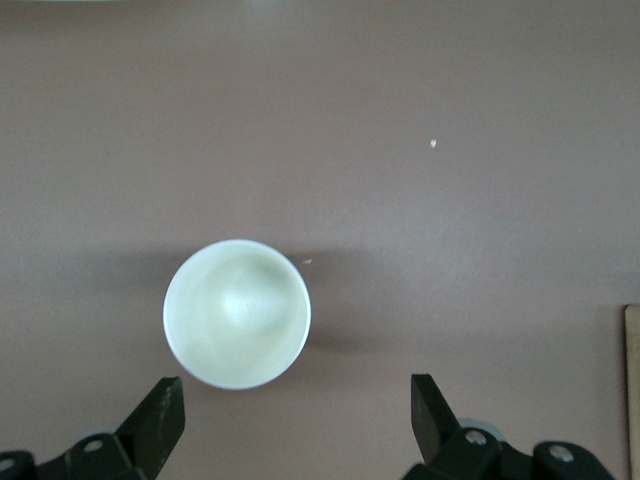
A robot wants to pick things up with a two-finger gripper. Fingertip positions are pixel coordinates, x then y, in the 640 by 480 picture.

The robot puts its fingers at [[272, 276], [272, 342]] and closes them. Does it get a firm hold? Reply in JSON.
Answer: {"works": false, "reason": "too_narrow"}

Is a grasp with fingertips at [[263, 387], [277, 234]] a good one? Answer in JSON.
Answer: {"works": true}

